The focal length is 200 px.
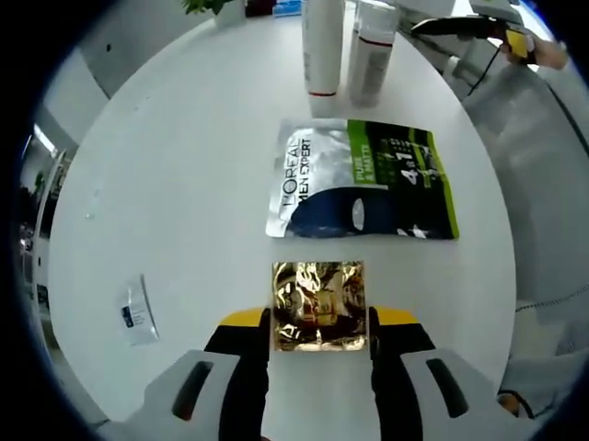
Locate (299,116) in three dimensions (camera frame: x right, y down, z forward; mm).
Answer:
(-14, -110, 173)

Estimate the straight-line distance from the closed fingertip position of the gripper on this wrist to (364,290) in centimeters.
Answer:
3.9

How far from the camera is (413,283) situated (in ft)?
0.415

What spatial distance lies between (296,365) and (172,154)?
23.7 cm

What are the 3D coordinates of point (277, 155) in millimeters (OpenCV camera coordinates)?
(-31, -60, 158)

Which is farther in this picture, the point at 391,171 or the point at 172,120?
the point at 172,120

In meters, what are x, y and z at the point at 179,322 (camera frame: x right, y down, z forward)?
(-0.109, 0.079, 0.117)

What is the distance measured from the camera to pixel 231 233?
0.139m

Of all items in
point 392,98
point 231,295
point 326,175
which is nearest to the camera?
point 231,295

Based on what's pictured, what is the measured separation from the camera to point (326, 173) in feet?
0.488

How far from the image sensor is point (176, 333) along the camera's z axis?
4.49 inches

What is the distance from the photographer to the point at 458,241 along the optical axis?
5.30 inches

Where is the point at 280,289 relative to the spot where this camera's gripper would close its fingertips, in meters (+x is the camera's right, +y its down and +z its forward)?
(-0.020, -0.007, 0.002)

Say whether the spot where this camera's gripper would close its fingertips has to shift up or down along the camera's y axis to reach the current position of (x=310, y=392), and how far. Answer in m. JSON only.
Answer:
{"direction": "down", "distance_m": 0.071}

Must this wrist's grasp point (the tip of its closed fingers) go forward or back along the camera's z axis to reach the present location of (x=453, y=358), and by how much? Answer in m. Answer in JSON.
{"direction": "back", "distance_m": 0.078}

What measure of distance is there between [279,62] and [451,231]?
12.47 inches

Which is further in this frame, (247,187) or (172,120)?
(172,120)

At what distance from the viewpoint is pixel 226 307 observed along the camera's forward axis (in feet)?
0.403

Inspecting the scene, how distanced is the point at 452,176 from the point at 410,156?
0.051 meters

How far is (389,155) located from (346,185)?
5.2cm

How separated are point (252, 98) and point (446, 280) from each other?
271mm

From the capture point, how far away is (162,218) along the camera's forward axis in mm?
144

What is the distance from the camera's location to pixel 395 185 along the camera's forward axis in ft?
0.475

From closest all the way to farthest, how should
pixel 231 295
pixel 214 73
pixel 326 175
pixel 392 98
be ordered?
pixel 231 295, pixel 326 175, pixel 392 98, pixel 214 73

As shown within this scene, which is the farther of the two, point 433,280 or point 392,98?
point 392,98

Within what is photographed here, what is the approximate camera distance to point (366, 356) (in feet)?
0.367

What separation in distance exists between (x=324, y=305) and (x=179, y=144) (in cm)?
22.2
